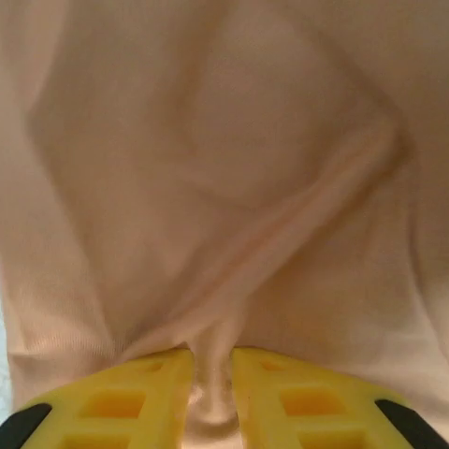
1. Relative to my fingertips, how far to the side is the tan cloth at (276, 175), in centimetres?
right: 1.2
